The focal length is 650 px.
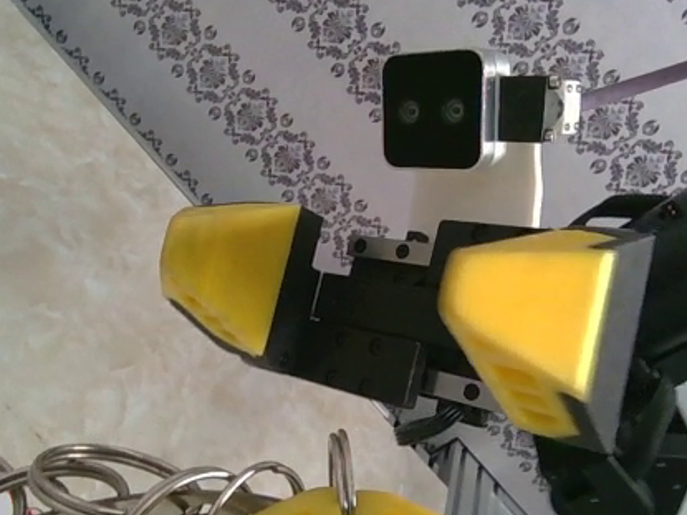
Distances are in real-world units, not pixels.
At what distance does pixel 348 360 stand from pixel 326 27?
49.7 centimetres

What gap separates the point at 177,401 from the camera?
0.474m

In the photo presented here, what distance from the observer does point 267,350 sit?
0.779 ft

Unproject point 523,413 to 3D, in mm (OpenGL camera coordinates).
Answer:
(46, -40, -164)

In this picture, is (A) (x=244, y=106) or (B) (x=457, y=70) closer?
(B) (x=457, y=70)

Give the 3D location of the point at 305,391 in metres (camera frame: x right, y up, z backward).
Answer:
(-0.035, -0.124, -0.599)

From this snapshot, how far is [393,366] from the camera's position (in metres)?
0.228

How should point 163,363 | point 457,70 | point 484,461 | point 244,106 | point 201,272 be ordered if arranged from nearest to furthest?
point 201,272, point 457,70, point 163,363, point 244,106, point 484,461

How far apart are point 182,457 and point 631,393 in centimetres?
29.9

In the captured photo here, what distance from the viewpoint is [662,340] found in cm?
26.1

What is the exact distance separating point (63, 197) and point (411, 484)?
0.412 metres

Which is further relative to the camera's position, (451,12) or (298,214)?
(451,12)

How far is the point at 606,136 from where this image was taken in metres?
0.622

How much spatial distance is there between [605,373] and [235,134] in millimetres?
618

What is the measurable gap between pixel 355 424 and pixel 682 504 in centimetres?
36.4

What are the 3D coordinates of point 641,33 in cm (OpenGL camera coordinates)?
(26.7, 20.0, -58.7)

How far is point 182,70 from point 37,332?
38.4 cm

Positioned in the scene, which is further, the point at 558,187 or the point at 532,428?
the point at 558,187

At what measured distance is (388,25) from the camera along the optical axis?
642mm

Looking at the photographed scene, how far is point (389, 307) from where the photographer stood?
0.789 feet

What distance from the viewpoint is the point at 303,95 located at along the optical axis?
68.5 centimetres

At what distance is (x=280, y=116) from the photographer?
699 millimetres

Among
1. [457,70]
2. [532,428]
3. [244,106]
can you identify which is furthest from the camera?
[244,106]
